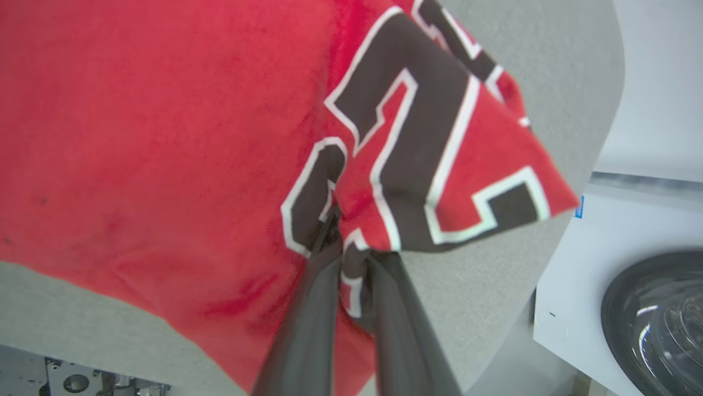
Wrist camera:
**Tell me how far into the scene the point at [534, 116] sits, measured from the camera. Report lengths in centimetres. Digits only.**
19.3

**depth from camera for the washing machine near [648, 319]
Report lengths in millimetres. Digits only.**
520

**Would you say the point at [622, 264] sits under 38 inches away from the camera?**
yep

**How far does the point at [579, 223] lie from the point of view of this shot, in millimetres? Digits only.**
708

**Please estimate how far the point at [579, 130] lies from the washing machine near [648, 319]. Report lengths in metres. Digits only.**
0.600

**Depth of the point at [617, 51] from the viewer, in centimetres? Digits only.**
23.8

